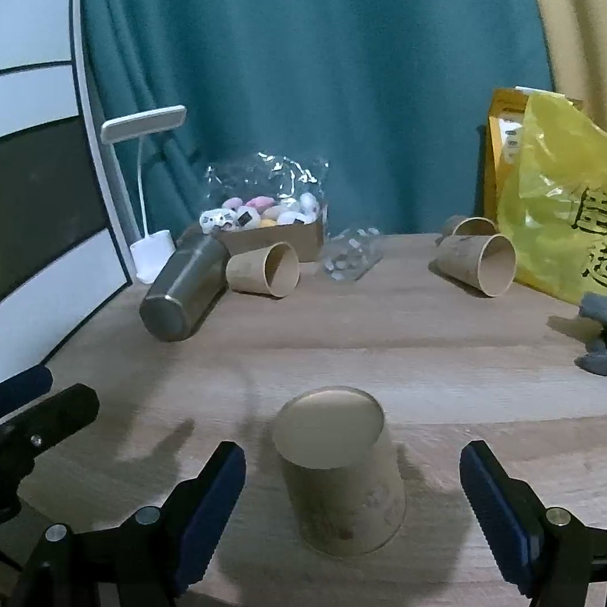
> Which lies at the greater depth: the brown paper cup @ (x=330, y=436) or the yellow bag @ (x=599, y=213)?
yellow bag
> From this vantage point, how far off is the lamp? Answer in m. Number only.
0.573
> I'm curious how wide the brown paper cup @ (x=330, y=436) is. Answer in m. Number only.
0.053
